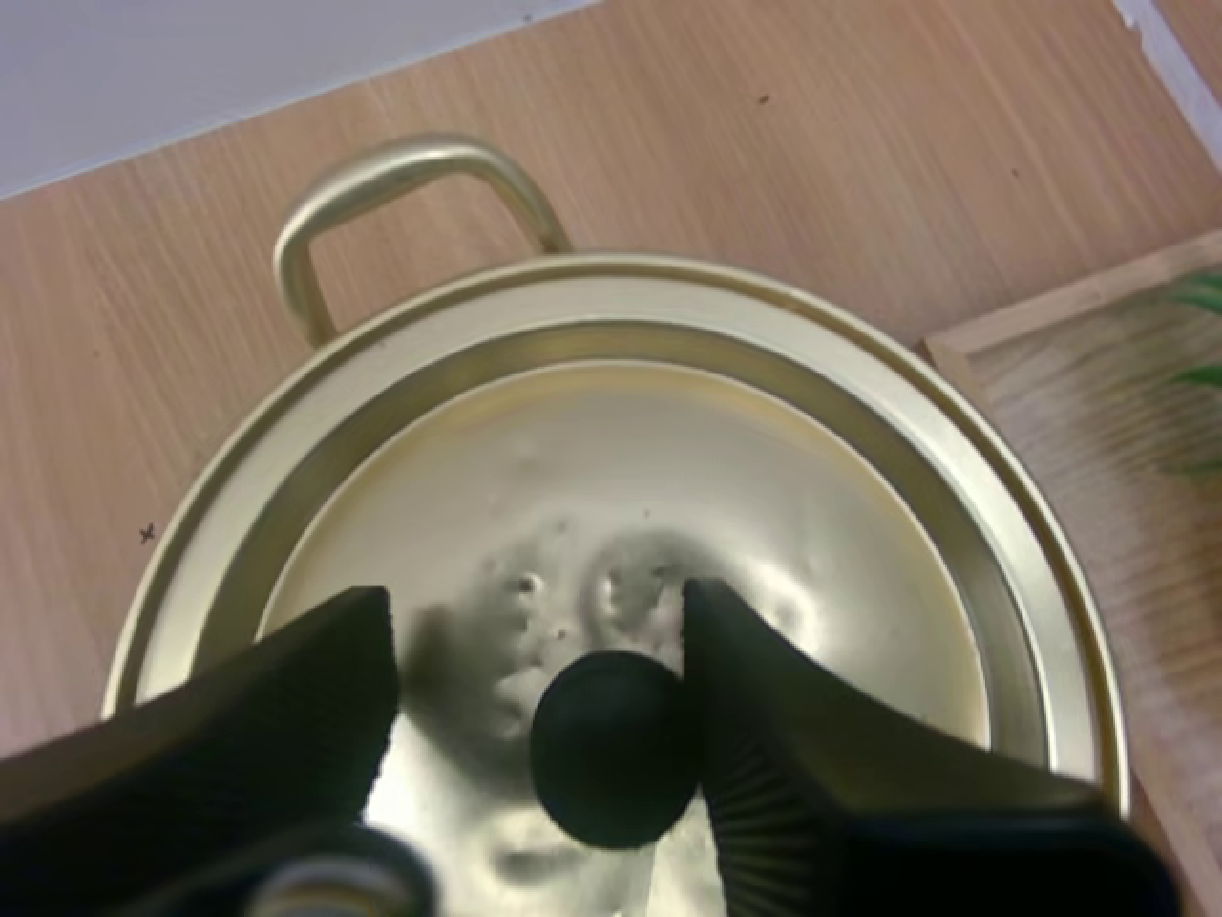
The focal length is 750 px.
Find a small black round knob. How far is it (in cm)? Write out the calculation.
Location: (611, 749)
Endpoints: (615, 652), (615, 849)
Apparent size = 849 - 652 = 197 px
True size ≈ 2.9 cm
Depth = focal length × true size / apparent size = 750 × 2.9 / 197 = 11.0 cm
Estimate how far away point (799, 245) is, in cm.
22.6
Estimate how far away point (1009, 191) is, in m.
0.23
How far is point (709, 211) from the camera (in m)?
0.23
